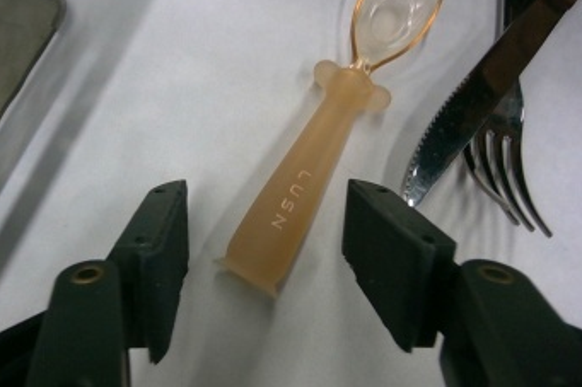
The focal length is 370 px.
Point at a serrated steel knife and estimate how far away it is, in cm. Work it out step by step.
Pixel: (466, 109)
Edge pixels: (472, 69), (503, 93)
Size in pixels = sqrt((503 - 472)**2 + (93 - 69)**2) = 39 px
Actual size ~ 1.4 cm
Depth = focal length * actual size / size in pixels = 370 * 1.4 / 39 = 13.3 cm
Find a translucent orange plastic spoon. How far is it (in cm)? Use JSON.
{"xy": [398, 2], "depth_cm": 14.4}
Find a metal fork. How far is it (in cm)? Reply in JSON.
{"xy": [492, 152], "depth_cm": 13.1}
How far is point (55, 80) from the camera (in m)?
0.125
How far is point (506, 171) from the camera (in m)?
0.130
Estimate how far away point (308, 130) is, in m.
0.119
